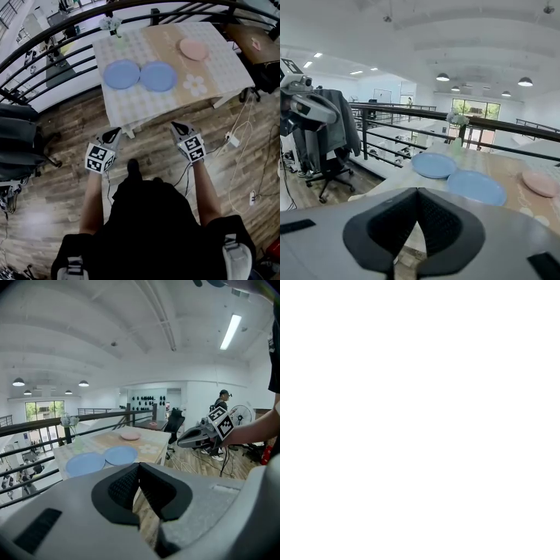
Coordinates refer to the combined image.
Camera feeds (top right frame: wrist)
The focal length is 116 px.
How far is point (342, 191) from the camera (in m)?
1.186
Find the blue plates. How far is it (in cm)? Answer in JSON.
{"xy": [435, 165], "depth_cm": 63.5}
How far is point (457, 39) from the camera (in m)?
3.240
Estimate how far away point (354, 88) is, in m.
5.434
